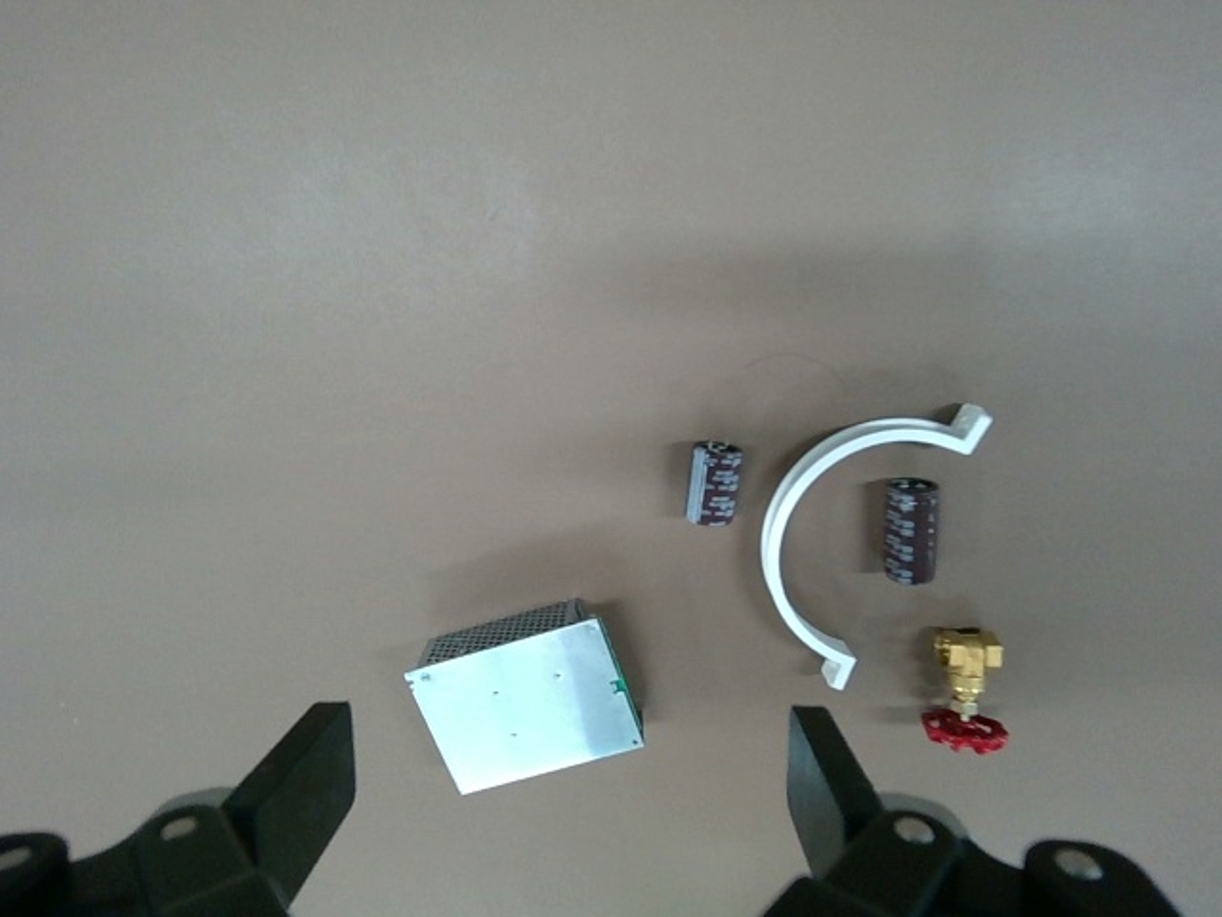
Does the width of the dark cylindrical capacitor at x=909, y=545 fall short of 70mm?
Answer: yes
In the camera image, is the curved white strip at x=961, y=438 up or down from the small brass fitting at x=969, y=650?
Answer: up
